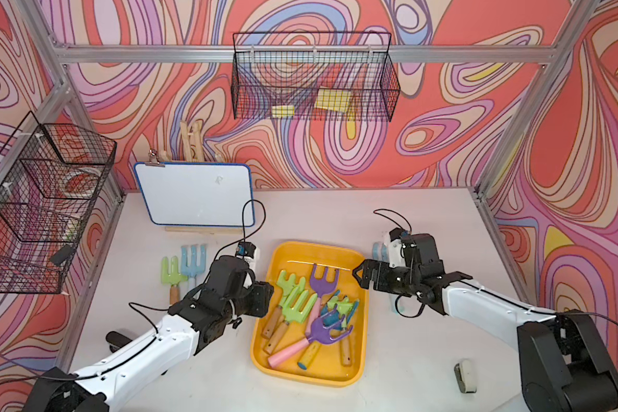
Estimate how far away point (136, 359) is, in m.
0.500
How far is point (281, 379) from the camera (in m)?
0.824
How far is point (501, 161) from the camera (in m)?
1.158
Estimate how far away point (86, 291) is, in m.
1.054
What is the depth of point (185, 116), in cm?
106.6
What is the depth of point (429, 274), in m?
0.733
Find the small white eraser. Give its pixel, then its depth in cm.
(465, 373), 82.7 cm
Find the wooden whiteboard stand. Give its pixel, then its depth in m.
(168, 228), 1.096 m
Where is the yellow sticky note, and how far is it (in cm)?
(333, 99), 91.2 cm
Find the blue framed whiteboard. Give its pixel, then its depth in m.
(216, 187), 0.985 m
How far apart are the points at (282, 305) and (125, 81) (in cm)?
69.9
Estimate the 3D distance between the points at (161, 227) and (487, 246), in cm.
94.1
